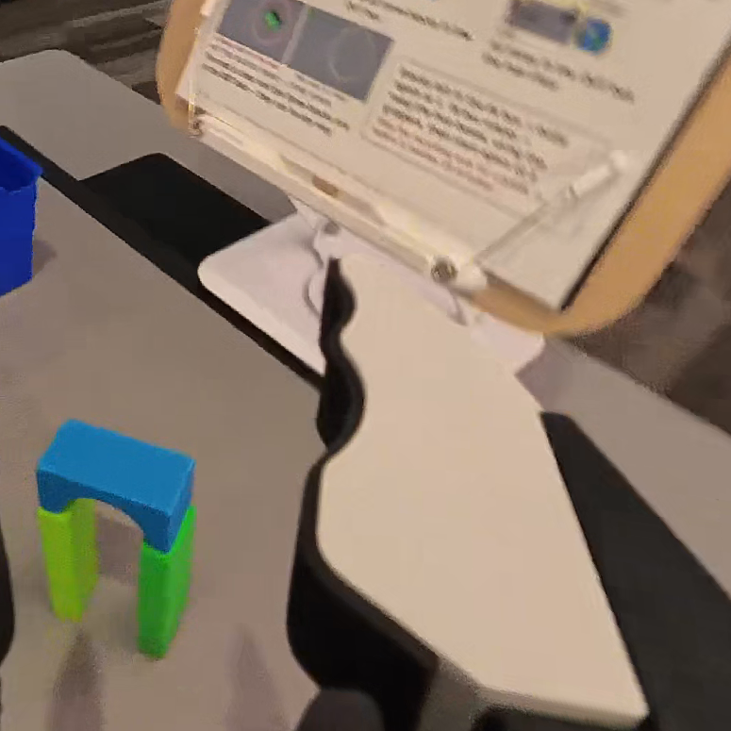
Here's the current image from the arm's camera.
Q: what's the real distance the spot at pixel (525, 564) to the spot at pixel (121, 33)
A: 303.7 cm
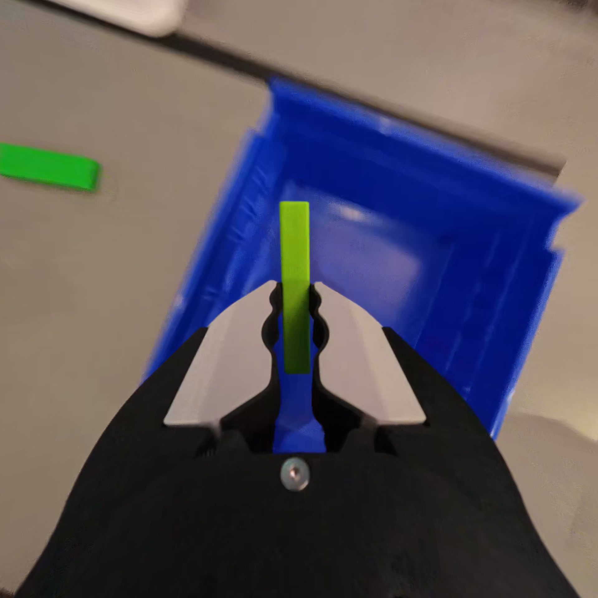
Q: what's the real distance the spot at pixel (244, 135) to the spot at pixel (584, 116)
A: 36.1 cm
